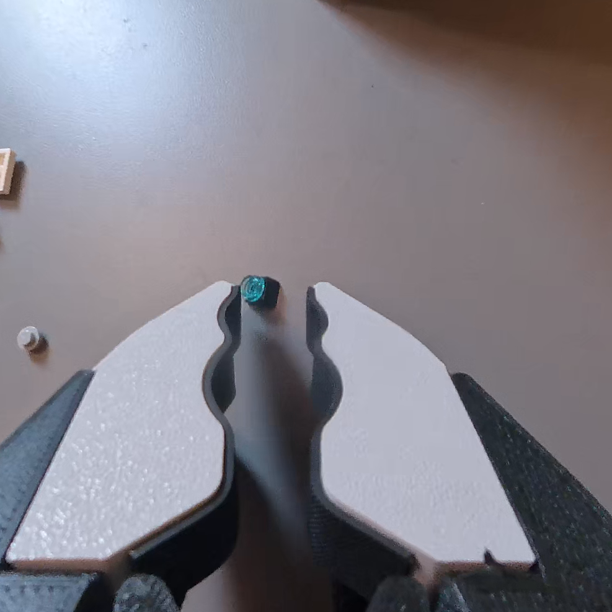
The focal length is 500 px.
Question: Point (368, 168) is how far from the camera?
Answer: Around 15.7 cm.

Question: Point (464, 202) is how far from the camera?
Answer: Around 14.9 cm.

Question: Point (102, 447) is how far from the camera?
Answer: Around 7.6 cm.

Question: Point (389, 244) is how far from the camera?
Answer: Around 15.0 cm.

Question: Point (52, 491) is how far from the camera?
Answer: Around 6.8 cm.

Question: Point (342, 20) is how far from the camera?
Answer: Around 17.0 cm.

